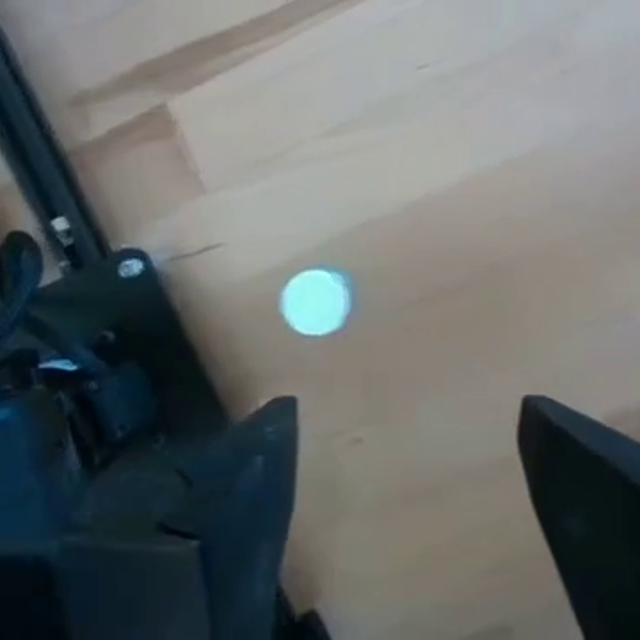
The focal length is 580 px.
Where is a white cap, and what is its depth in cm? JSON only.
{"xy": [315, 304], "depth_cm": 23.5}
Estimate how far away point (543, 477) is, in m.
0.09
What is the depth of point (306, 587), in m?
0.33
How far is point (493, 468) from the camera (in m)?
0.31
